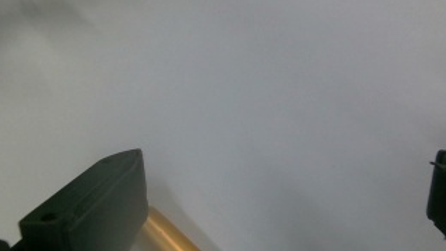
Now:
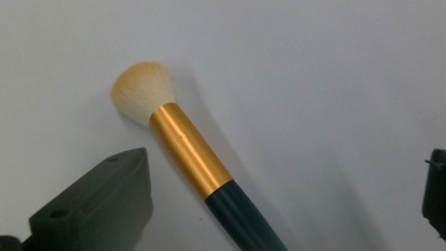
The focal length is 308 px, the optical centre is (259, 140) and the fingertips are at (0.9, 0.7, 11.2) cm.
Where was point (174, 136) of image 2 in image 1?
[153, 231]
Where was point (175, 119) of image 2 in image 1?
[153, 217]
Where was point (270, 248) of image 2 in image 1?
out of view
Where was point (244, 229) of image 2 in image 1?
out of view
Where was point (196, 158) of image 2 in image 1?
[175, 248]
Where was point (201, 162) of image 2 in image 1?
[180, 250]
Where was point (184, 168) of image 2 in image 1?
out of view
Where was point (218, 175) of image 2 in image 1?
out of view
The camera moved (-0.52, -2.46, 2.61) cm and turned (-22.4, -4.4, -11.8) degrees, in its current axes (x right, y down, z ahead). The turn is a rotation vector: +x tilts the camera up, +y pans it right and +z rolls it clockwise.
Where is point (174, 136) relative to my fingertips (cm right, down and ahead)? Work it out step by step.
Match in image 1: (153, 231)
Lens distortion: small
Corrected for the turn = (153, 231) rotated by (22.4, 4.4, 11.8) degrees = (178, 88)
Disparity in y = 88 − 136 = -48 px
Pixels from centre = 88 − 140 = -52 px
Depth = (focal length × move down − pixels from centre × move ahead) / disparity = (308 × (-2.46) − (-52) × 2.61) / (-48) = (-757.68 − (-135.72)) / (-48) = -621.96 / (-48) = 13.0 cm
Right of the camera = (x − centre x) × depth / focal length = (174 − 259) × 13.0 / 308 = -3.6 cm
Down from the camera = (y − centre y) × depth / focal length = (136 − 140) × 13.0 / 308 = -0.2 cm
From the fingertips = (right, down, depth) − fingertips = (-3.6, -0.2, 13.0) − (0.9, 0.7, 11.2) = (-4.5, -0.9, 1.8) cm
Between the fingers? no
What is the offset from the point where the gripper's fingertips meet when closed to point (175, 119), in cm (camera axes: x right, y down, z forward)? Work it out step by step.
Match in image 1: (153, 217)
Lens distortion: small
Corrected for the turn = (153, 217) rotated by (22.4, 4.4, 11.8) degrees = (179, 75)
Disparity in y = 75 − 119 = -44 px
Pixels from centre = 75 − 140 = -65 px
Depth = (focal length × move down − pixels from centre × move ahead) / disparity = (308 × (-2.46) − (-65) × 2.61) / (-44) = (-757.68 − (-169.65)) / (-44) = -588.03 / (-44) = 13.4 cm
Right of the camera = (x − centre x) × depth / focal length = (175 − 259) × 13.4 / 308 = -3.7 cm
Down from the camera = (y − centre y) × depth / focal length = (119 − 140) × 13.4 / 308 = -0.9 cm
From the fingertips = (right, down, depth) − fingertips = (-3.7, -0.9, 13.4) − (0.9, 0.7, 11.2) = (-4.6, -1.6, 2.2) cm
Between the fingers? no
